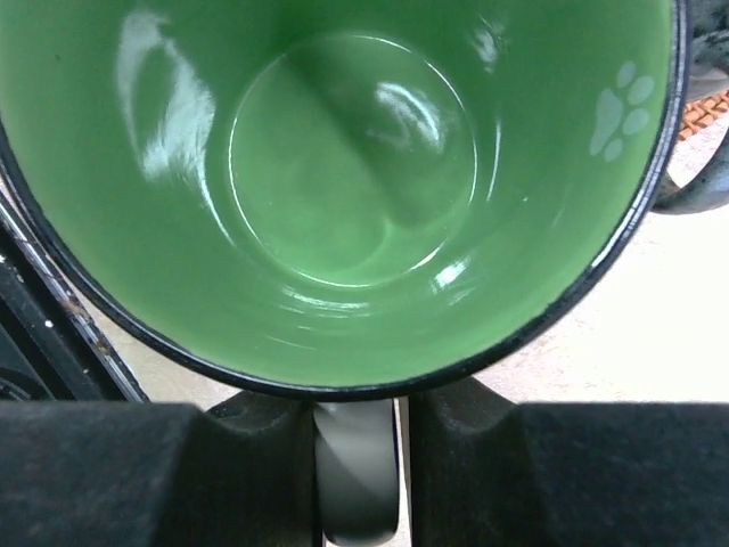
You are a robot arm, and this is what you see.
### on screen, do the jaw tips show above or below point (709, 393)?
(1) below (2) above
2

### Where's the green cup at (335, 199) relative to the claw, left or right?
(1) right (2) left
2

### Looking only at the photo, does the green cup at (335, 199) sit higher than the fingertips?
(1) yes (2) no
1

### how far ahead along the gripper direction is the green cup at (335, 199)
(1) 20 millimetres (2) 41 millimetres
2

